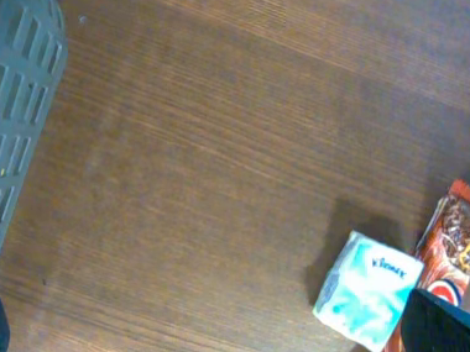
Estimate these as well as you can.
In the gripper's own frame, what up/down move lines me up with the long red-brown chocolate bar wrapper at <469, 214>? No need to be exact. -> down by 0.09 meters
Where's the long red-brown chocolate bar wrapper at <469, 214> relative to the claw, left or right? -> right
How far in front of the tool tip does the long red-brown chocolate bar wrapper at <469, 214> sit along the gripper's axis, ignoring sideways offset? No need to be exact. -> 0.18 meters
